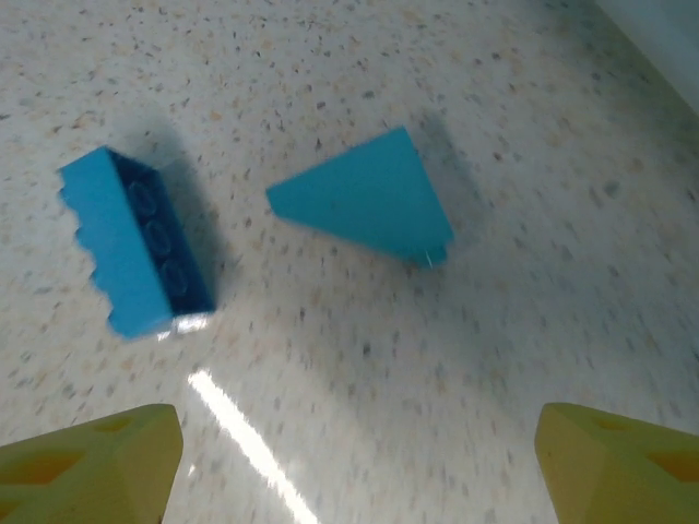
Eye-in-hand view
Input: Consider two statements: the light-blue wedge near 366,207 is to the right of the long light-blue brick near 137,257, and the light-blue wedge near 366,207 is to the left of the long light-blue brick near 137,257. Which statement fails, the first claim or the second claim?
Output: The second claim
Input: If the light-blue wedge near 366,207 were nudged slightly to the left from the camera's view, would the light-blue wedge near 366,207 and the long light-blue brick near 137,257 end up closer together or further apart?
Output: Closer together
